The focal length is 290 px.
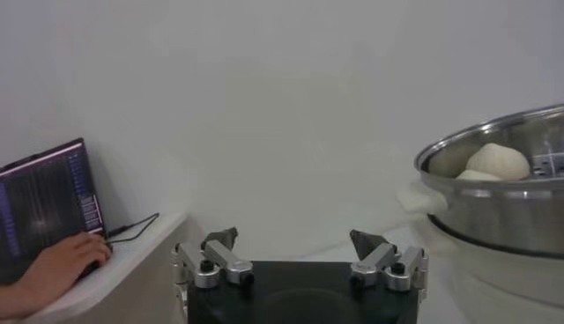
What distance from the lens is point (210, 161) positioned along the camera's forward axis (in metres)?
0.69

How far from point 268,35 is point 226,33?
9.5cm

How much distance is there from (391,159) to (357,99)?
0.522ft

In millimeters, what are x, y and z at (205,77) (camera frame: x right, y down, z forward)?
(-177, -197, 660)

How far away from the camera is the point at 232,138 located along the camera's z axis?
681 millimetres

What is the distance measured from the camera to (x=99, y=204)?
0.69 m

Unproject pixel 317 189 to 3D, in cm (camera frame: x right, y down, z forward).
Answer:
(8.1, 6.3, 69.0)

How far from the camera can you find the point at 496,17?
1.918 feet

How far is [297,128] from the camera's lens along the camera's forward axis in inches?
26.27

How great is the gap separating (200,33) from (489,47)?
61.9cm

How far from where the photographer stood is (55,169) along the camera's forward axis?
0.69 metres

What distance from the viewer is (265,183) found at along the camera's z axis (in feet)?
2.28

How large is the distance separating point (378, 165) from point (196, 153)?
0.43 meters

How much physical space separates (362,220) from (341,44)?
0.41 m

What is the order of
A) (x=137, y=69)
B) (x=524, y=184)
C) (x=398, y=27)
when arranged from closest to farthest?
(x=524, y=184), (x=398, y=27), (x=137, y=69)

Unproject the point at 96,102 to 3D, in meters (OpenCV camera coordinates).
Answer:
(-0.448, -0.145, 0.688)

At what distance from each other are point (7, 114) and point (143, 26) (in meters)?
0.41

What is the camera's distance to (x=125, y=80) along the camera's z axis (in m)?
0.67

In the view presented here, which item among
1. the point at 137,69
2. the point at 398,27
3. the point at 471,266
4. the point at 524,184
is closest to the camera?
the point at 524,184

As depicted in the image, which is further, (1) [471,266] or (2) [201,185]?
(2) [201,185]

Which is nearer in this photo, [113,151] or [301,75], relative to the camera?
[301,75]

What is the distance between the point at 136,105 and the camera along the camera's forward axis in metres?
0.68

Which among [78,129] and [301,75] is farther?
[78,129]
